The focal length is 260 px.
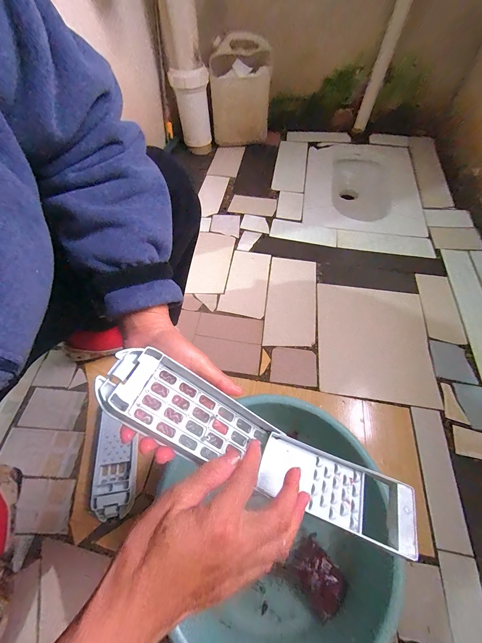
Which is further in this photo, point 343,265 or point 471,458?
point 343,265

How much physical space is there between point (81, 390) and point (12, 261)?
46.2cm

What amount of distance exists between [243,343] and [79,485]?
0.413 metres

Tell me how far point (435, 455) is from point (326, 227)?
2.304 ft

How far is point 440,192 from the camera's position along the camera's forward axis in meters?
1.115

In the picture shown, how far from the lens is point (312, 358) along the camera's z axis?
62.2cm

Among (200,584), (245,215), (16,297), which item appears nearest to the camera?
(200,584)

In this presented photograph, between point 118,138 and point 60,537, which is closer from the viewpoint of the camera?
point 118,138

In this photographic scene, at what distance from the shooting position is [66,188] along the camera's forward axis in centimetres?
24.2

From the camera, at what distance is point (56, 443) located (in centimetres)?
50.1

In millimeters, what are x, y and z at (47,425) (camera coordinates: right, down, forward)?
(-379, 204, 515)

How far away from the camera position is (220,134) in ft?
3.636

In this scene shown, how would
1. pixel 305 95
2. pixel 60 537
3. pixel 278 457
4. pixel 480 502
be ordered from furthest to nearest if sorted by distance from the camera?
pixel 305 95
pixel 480 502
pixel 60 537
pixel 278 457

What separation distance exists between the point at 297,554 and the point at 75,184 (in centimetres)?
56.8

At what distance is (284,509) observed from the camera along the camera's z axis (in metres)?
0.197

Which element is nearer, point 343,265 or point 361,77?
point 343,265

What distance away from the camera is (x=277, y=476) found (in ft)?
0.892

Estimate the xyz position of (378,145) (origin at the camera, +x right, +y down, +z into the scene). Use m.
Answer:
(0.583, -0.750, 1.119)

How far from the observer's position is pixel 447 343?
646mm

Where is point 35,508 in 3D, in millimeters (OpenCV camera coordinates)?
(-345, 314, 442)

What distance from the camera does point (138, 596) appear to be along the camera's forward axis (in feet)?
0.510

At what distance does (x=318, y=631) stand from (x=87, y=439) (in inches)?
18.45

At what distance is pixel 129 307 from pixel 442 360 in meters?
0.700
